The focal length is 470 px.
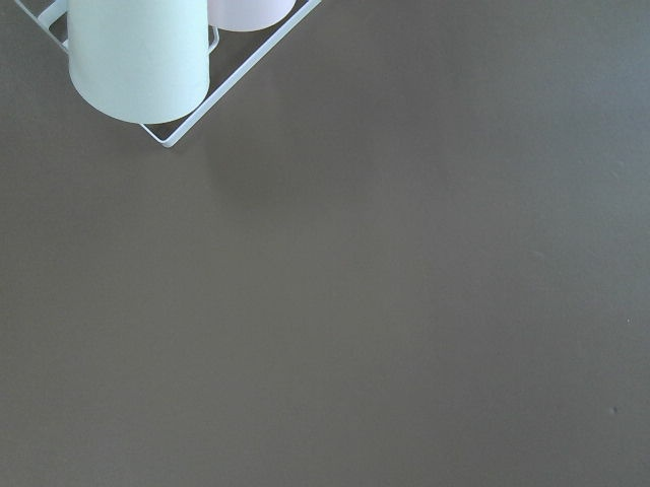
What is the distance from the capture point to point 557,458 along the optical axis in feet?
1.187

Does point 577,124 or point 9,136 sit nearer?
point 9,136

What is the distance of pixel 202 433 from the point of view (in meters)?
0.343

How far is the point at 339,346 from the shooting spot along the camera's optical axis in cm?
35.4

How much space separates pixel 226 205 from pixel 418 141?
15.6 centimetres

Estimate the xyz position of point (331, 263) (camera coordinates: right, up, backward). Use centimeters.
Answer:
(0.5, -1.3, -35.8)

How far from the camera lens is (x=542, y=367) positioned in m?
0.366

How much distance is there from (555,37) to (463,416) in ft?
1.020

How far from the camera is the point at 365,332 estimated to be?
0.357m

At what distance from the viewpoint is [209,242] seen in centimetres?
35.2

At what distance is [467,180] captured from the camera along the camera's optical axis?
1.212 ft

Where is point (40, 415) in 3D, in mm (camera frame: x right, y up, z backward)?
(-204, -121, -336)

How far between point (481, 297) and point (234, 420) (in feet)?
0.682

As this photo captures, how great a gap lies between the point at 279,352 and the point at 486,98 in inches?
10.05

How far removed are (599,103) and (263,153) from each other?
0.898ft

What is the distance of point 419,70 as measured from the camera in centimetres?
37.2

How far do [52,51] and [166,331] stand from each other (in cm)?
22.6

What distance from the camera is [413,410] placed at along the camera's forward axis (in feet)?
1.167

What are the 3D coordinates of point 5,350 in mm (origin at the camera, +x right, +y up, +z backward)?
(-229, -75, -337)

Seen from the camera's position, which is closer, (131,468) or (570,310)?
(131,468)
